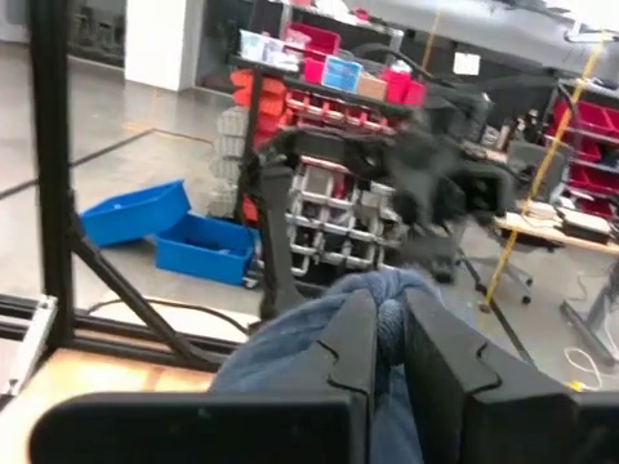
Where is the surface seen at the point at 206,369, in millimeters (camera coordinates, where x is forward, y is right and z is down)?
(780, -187, 253)

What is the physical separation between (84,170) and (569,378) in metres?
3.775

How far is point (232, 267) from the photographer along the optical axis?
8.006 feet

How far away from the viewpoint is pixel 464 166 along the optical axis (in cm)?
39.9

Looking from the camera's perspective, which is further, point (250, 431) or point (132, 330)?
point (132, 330)

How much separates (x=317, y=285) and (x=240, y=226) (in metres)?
0.618

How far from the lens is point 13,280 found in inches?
83.60

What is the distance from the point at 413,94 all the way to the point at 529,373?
230.0 cm

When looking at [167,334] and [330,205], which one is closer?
[167,334]

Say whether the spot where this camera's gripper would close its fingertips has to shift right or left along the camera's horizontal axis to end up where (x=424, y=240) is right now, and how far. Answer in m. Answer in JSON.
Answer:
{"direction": "right", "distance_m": 0.095}

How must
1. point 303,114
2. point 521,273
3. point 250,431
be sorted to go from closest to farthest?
point 250,431 → point 303,114 → point 521,273

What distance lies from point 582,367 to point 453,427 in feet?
10.147

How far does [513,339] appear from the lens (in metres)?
2.647

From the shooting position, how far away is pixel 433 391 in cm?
7.2

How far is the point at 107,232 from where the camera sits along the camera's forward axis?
2461 mm

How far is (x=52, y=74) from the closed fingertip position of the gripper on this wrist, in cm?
62.7

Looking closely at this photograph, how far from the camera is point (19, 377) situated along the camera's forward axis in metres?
0.687

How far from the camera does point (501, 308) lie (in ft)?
9.742

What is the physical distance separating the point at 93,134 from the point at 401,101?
3276 mm

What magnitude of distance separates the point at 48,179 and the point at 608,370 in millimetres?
3136

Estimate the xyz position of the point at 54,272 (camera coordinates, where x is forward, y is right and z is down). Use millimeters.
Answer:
(708, -412, 66)

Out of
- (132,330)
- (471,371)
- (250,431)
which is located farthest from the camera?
(132,330)

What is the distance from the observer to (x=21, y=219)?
8.617 feet

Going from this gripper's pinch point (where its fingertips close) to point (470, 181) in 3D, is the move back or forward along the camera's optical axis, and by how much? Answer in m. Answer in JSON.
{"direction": "forward", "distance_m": 0.296}

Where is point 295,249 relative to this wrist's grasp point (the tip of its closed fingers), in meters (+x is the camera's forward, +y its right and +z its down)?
(2.423, -0.095, 0.086)

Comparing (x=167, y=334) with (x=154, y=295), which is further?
(x=154, y=295)

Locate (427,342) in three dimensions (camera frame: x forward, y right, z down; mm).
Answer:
(75, 22, 20)
